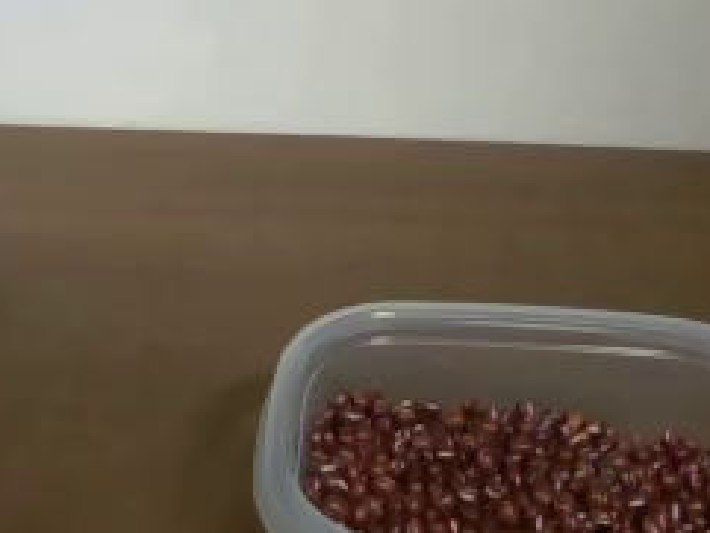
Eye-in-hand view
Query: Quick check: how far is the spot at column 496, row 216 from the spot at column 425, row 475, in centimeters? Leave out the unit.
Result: 27.2
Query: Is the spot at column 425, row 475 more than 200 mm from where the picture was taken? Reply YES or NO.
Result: YES.
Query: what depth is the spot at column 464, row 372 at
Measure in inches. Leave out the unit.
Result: 12.7
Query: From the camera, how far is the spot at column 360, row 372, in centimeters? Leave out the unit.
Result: 31.6
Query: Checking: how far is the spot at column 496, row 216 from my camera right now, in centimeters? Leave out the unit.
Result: 53.7
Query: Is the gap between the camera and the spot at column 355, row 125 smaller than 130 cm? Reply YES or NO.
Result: YES.
